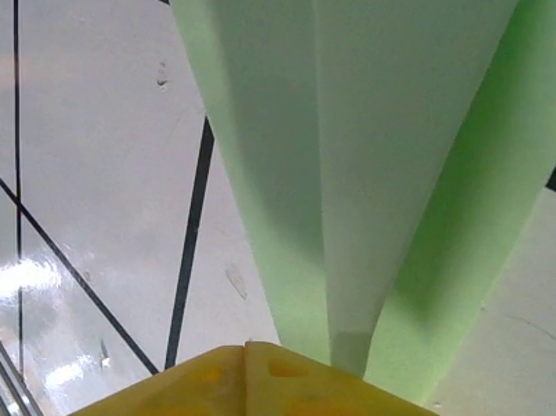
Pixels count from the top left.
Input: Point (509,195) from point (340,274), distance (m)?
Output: ~0.032 m
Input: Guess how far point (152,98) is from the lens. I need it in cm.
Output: ~12.3 cm
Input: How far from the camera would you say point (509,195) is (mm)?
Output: ~72 mm
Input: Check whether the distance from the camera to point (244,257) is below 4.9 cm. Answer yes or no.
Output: no
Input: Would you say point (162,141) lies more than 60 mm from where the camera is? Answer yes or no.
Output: yes
